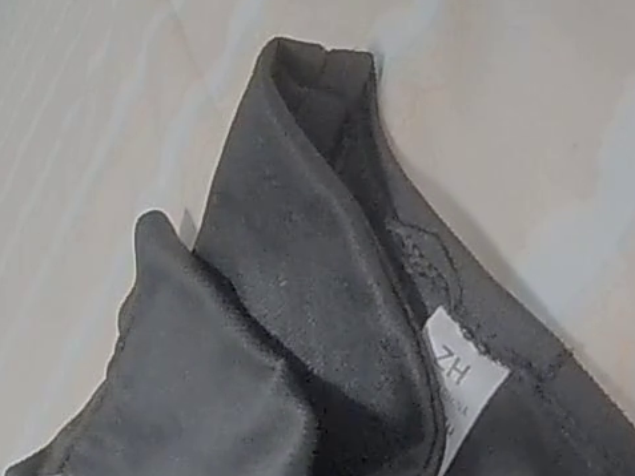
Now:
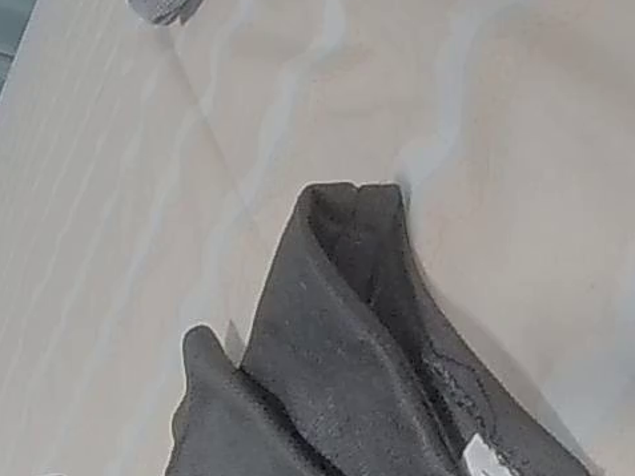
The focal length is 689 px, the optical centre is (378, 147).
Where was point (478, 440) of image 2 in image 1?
[442, 313]
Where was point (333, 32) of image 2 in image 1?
out of view
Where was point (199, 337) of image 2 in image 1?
[151, 221]
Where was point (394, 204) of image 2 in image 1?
[365, 72]
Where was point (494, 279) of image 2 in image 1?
[468, 143]
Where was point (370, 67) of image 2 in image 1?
out of view
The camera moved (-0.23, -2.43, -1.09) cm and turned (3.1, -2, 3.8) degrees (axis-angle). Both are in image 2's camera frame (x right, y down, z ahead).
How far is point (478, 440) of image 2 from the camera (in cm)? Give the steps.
Same point in image 1: (442, 313)
Lens distortion: too large to triangulate
Depth by eye ~ 13.8 cm
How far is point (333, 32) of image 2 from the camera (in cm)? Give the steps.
Same point in image 1: out of view, so can't triangulate
Depth by eye ~ 23.9 cm
